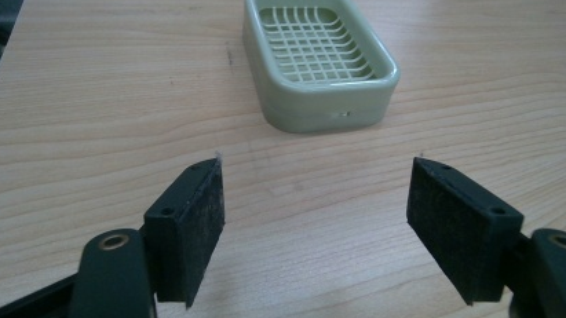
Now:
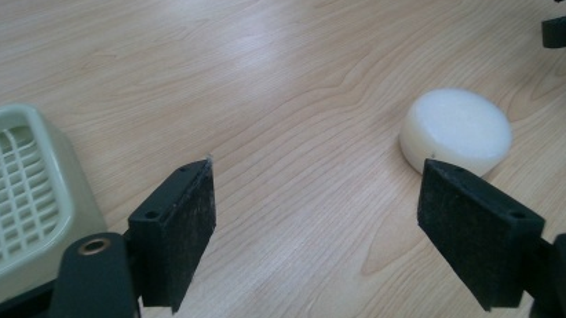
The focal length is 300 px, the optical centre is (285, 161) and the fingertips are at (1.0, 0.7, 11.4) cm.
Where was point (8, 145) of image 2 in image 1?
[313, 19]
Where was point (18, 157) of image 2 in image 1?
[323, 30]
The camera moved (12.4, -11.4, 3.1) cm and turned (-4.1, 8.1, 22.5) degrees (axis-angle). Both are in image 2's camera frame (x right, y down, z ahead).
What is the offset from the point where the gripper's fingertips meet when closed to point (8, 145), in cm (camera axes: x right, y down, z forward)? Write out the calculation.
In image 1: (313, 19)
Lens distortion: small
Corrected for the turn = (313, 19) rotated by (4.1, -8.1, -22.5) degrees = (208, -1)
Disparity in x = 208 - 8 = 200 px
Pixels from centre = 208 - 285 = -77 px
Depth = (focal length · move right - pixels from centre · move ahead) / disparity = (300 · 12.4 - (-77) · 3.1) / 200 = (3720 - (-238.7)) / 200 = 3958.7 / 200 = 19.8 cm
Right of the camera = (x - centre x) · depth / focal length = (8 - 285) · 19.8 / 300 = -18.3 cm
Down from the camera = (y - centre y) · depth / focal length = (145 - 161) · 19.8 / 300 = -1.1 cm
Offset = (right, down, depth) - fingertips = (-18.3, -1.1, 19.8) - (1.0, 0.7, 11.4) = (-19.3, -1.8, 8.4) cm
Between the fingers? no
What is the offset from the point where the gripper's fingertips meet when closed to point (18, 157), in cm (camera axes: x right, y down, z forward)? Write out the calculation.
In image 1: (323, 30)
Lens distortion: small
Corrected for the turn = (323, 30) rotated by (4.1, -8.1, -22.5) degrees = (223, 7)
Disparity in x = 223 - 18 = 205 px
Pixels from centre = 223 - 285 = -62 px
Depth = (focal length · move right - pixels from centre · move ahead) / disparity = (300 · 12.4 - (-62) · 3.1) / 205 = (3720 - (-192.2)) / 205 = 3912.2 / 205 = 19.1 cm
Right of the camera ≈ -17.2 cm
Down from the camera ≈ -0.2 cm
Offset = (right, down, depth) - fingertips = (-17.2, -0.2, 19.1) - (1.0, 0.7, 11.4) = (-18.2, -0.9, 7.7) cm
Between the fingers? no
